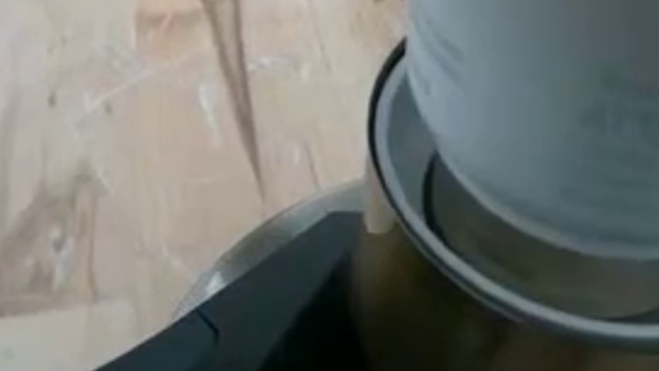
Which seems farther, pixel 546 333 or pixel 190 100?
pixel 190 100

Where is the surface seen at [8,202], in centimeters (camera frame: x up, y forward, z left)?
(-0.2, 13.6, 5.1)

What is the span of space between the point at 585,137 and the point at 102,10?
133 millimetres

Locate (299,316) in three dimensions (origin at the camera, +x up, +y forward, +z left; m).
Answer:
(-0.012, 0.075, 0.002)

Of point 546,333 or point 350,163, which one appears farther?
point 350,163

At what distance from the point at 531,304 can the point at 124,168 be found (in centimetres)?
9.5

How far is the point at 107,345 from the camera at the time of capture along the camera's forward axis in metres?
0.121

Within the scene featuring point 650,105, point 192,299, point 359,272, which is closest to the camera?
point 650,105

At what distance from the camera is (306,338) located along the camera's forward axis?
76 millimetres

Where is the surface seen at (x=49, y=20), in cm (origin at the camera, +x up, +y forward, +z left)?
(3.3, 16.4, 5.5)

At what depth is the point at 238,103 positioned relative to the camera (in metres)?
0.151

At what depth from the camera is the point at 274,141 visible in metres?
0.145

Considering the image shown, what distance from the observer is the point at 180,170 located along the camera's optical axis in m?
0.140

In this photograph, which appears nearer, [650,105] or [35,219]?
[650,105]

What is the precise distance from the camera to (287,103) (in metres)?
0.151

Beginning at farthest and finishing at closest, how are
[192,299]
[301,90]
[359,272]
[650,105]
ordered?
[301,90] > [192,299] > [359,272] > [650,105]

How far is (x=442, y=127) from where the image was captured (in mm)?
62

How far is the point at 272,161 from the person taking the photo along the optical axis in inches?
5.60

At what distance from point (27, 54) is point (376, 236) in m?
0.110

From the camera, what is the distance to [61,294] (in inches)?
4.94

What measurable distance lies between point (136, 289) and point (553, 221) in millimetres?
82

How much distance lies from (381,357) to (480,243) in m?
0.022
